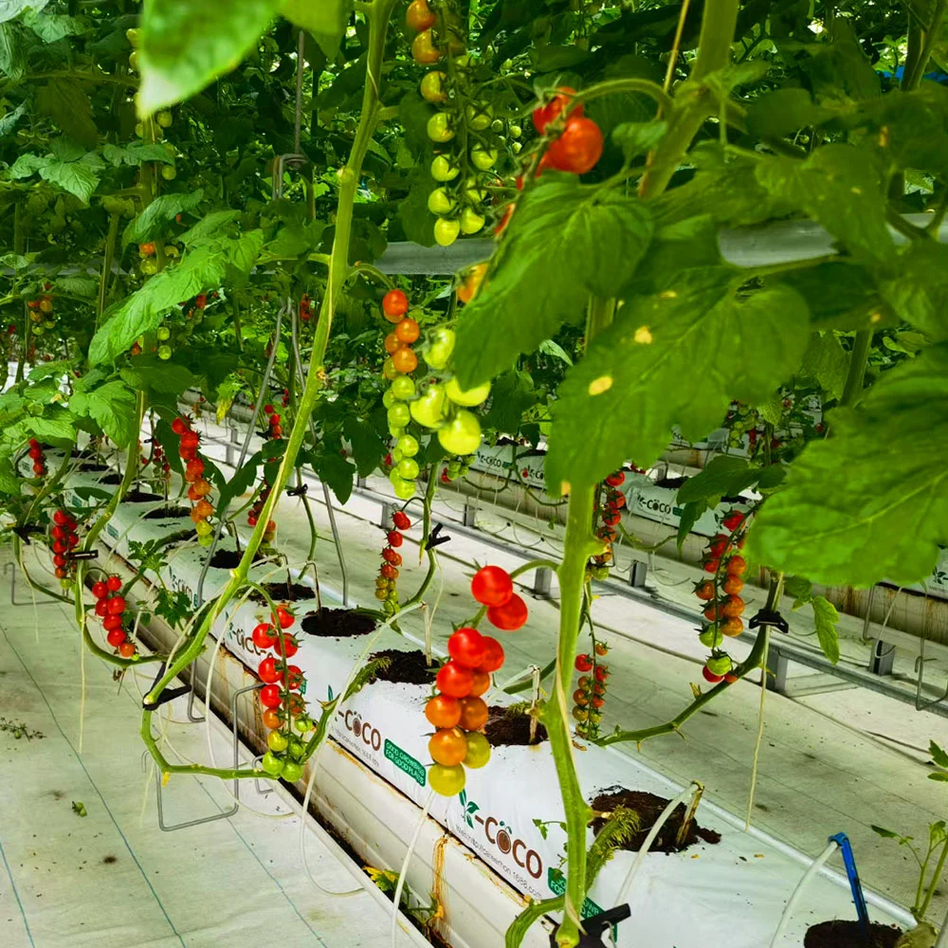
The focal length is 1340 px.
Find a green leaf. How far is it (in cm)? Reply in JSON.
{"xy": [672, 373], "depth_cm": 69.8}
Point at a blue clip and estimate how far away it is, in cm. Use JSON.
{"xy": [853, 881], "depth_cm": 121.0}
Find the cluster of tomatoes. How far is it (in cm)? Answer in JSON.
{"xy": [470, 685], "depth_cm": 92.0}
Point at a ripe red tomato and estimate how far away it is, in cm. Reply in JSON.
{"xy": [576, 146], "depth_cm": 74.7}
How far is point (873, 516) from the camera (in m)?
0.69
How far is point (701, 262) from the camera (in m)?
0.73
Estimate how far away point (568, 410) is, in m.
0.70
